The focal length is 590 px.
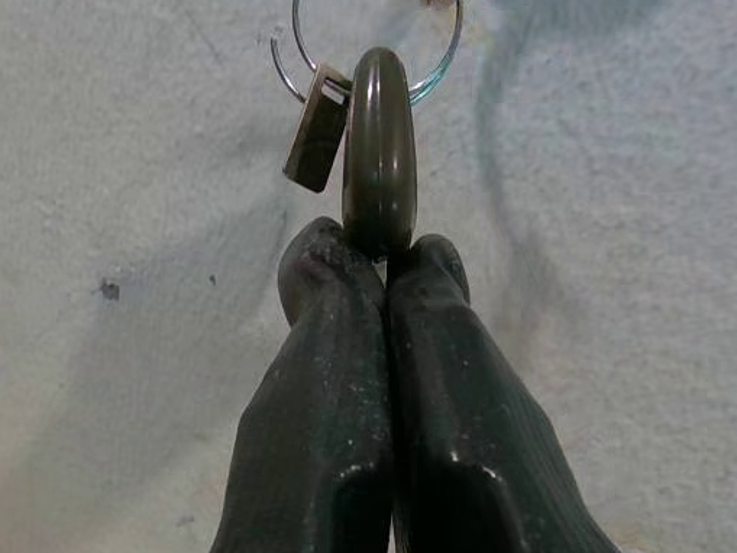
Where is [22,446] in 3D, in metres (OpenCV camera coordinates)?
(-0.137, 0.067, 0.225)

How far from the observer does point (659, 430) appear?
12.7cm

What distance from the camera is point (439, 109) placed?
12.6cm

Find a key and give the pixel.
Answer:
[378, 149]

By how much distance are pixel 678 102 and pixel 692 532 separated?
8.9 cm

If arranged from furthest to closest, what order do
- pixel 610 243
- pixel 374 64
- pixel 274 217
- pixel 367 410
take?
pixel 274 217 → pixel 610 243 → pixel 374 64 → pixel 367 410

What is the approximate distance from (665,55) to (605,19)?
12mm

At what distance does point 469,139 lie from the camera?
0.411 ft

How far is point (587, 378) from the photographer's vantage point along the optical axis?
0.130 meters

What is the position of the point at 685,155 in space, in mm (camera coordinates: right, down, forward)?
(58, -22, 111)

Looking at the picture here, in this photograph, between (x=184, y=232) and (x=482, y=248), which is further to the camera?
(x=184, y=232)

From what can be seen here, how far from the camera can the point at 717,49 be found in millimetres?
104

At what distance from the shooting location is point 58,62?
16.4 cm

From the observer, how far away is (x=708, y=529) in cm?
12.8

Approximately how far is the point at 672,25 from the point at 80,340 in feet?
0.616

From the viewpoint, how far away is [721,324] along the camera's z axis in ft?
0.383

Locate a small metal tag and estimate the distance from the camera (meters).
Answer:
(317, 128), 0.100 meters

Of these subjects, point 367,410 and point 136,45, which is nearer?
point 367,410

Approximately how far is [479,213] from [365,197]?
4.4 centimetres
